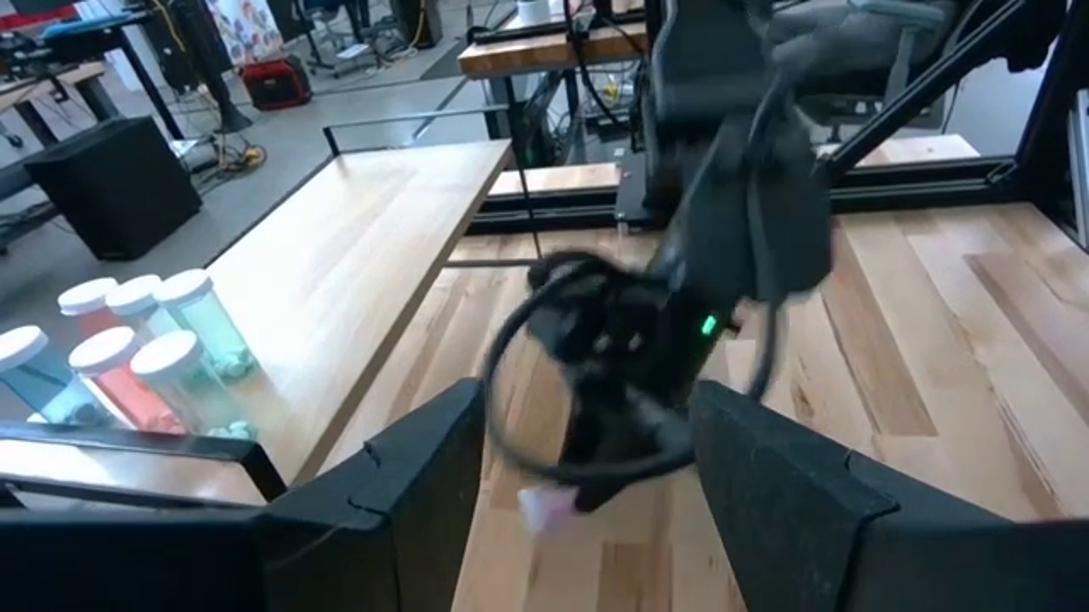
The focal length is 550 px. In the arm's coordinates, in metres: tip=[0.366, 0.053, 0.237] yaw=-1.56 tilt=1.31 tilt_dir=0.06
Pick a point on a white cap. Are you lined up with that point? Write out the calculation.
White cap: pixel (80, 300)
Where the gripper would land, going straight down: below the picture
Error right in the picture ≈ -0.261 m
Error up in the picture ≈ 0.152 m
Picture right, in the arm's axes = (cos(yaw), sin(yaw)) = (cos(-1.56), sin(-1.56)) = (0.011, -1.000)
Picture up, in the arm's axes = (-sin(yaw), cos(yaw)) = (1.000, 0.011)
Move = error right · picture right + error up · picture up = -0.261 · (0.011, -1.000) + 0.152 · (1.000, 0.011) = (0.149, 0.263) m
New position = tip + move = (0.366, 0.053) + (0.149, 0.263) = (0.515, 0.316) m
Distance to move = √(0.149² + 0.263²) = 0.302 m
Lined up (within 0.02 m)? 0.302 ≥ 0.02, so no
